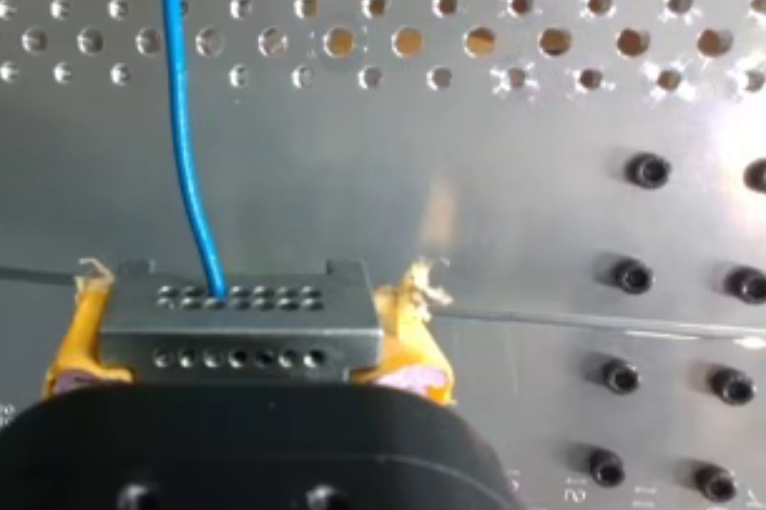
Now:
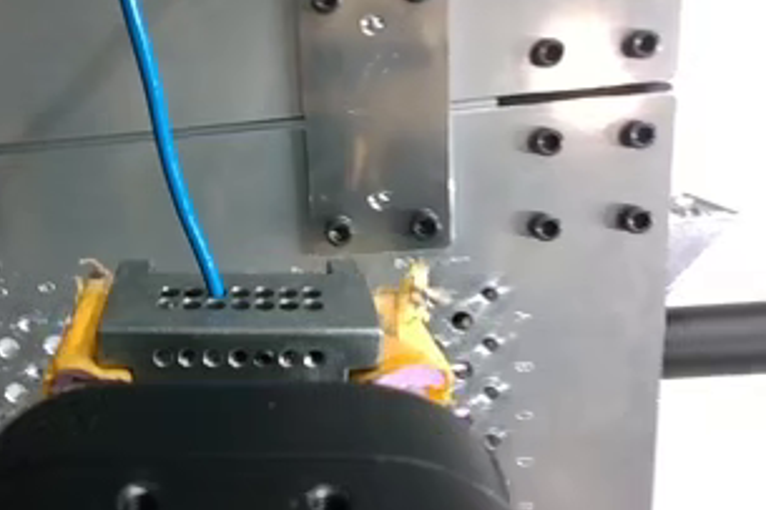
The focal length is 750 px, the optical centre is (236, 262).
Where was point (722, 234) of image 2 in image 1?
out of view
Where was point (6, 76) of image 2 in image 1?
out of view
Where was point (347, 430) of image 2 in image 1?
on the gripper
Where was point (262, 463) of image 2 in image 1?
on the gripper
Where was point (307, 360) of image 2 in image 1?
moved
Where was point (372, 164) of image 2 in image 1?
out of view
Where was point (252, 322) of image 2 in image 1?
moved
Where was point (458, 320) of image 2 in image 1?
out of view
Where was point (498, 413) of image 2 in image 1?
out of view
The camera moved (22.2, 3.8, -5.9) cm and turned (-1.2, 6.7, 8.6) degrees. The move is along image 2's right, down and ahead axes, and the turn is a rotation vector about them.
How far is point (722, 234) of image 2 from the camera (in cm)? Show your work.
Match in image 1: out of view, so can't triangulate
Estimated depth ≈ 28.0 cm
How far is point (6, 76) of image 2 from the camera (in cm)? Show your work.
Match in image 1: out of view, so can't triangulate
Estimated depth ≈ 28.0 cm
